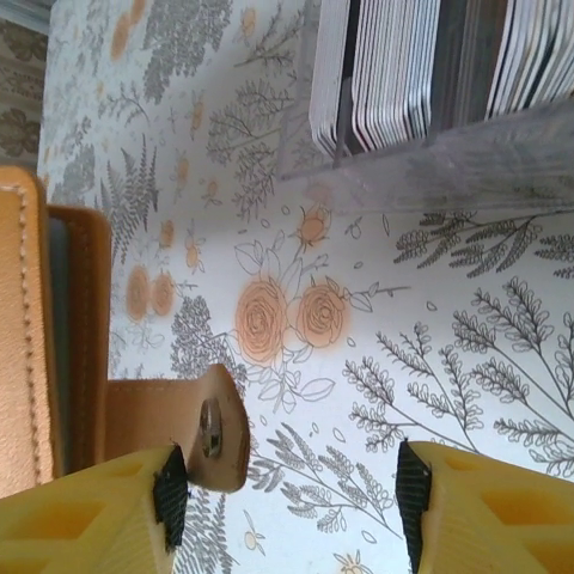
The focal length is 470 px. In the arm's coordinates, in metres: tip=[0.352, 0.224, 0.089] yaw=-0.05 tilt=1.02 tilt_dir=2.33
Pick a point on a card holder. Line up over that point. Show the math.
Card holder: at (11, 403)
Spot straight below the gripper: (292, 464)
Error right in the image ~ -0.026 m
Error up in the image ~ 0.013 m
Image right, in the arm's axes = (cos(yaw), sin(yaw)) = (cos(-0.05), sin(-0.05)) = (0.999, -0.050)
Image up, in the arm's axes = (-sin(yaw), cos(yaw)) = (0.050, 0.999)
Move = error right * image right + error up * image up = -0.026 * (0.999, -0.050) + 0.013 * (0.050, 0.999) = (-0.025, 0.014) m
New position = tip + move = (0.352, 0.224) + (-0.025, 0.014) = (0.327, 0.238) m
Distance to move = sqrt((-0.025)**2 + 0.014**2) = 0.029 m
Lined up already (within 0.02 m)? 0.029 >= 0.02, so no
